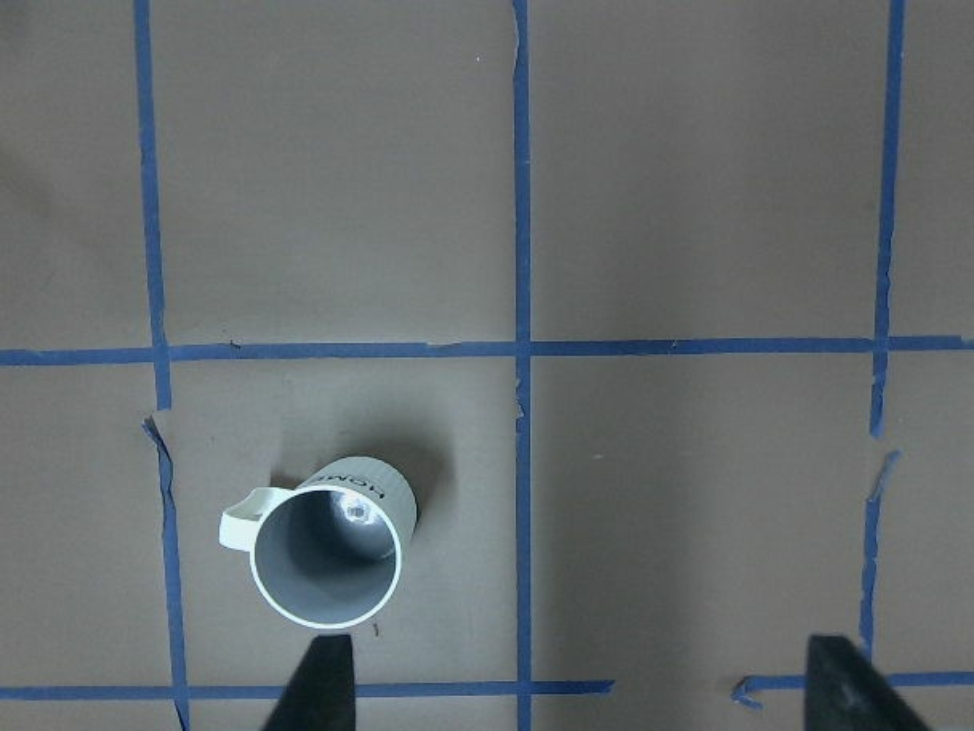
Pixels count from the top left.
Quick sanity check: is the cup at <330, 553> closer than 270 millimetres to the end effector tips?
No

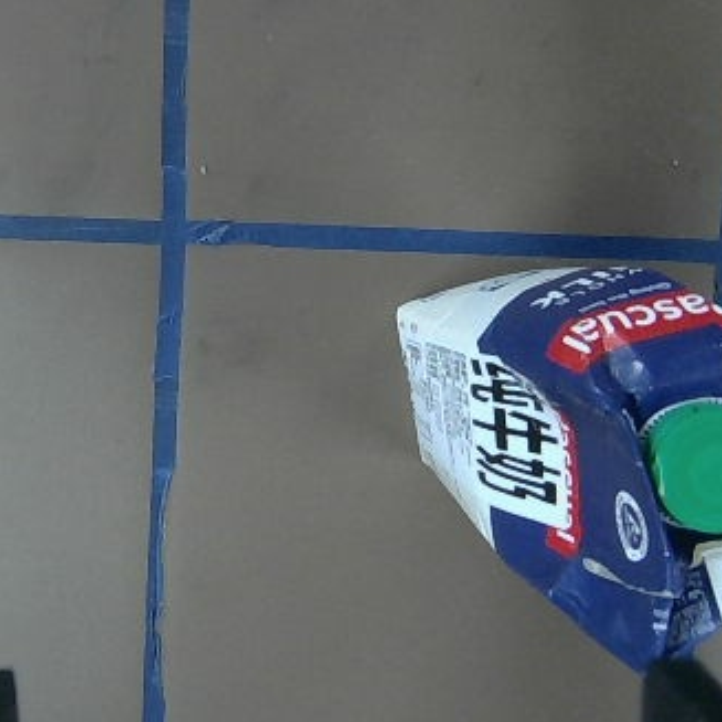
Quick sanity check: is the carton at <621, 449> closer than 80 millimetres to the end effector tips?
No

